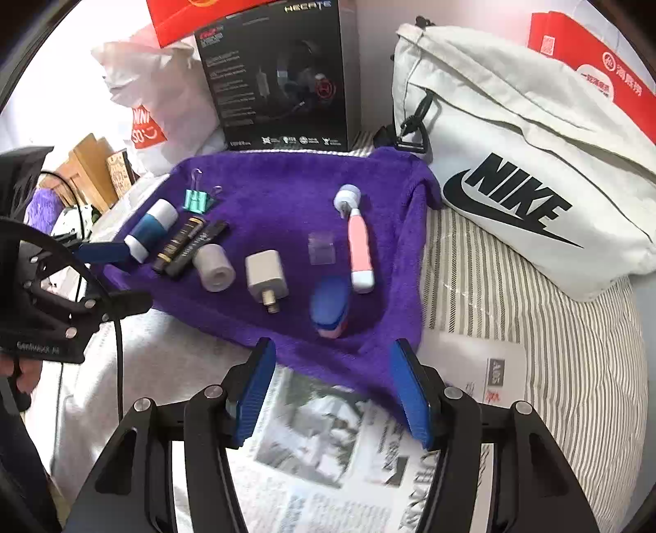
Q: pixel column 374, row 99 or pixel column 246, row 238 nearer to camera
A: pixel column 246, row 238
Q: the depth at pixel column 338, row 215? I need it in inches.
A: 9.6
Q: Please report the distance between the lens and pixel column 399, row 357. I need it in inches.
A: 3.9
